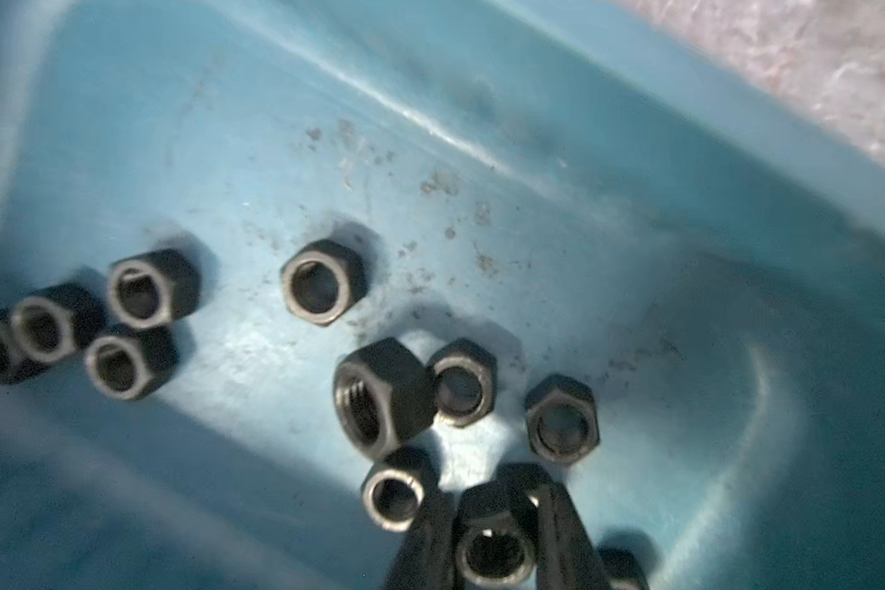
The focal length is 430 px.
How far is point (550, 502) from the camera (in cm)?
8.7
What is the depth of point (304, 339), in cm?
11.7
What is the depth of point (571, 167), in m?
0.10
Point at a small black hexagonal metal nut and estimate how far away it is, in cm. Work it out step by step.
Pixel: (462, 365)
Edge pixels: (458, 339), (472, 422)
Apparent size = √((472 − 458)² + (422 − 339)²) = 84 px
Real size ≈ 2.0 cm
Depth = focal length × real size ÷ apparent size = 430 × 2.0 ÷ 84 = 10.2 cm
